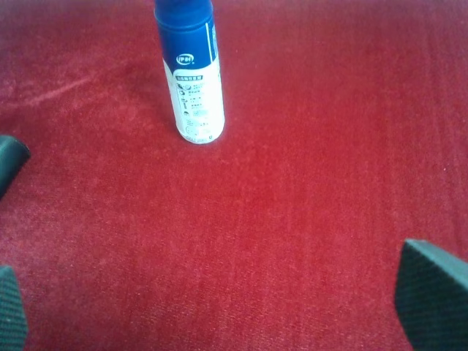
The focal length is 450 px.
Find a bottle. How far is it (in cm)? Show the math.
Position in the image: (192, 81)
Edge pixels: (165, 73), (219, 67)
Span in pixels = sqrt((219 - 165)^2 + (73 - 67)^2) = 54 px
Actual span: about 4.8 cm
Distance from the camera = focal length * actual span / span in pixels = 450 * 4.8 / 54 = 40.0 cm
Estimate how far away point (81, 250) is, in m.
0.405
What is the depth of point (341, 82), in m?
0.511
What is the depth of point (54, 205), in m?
0.431
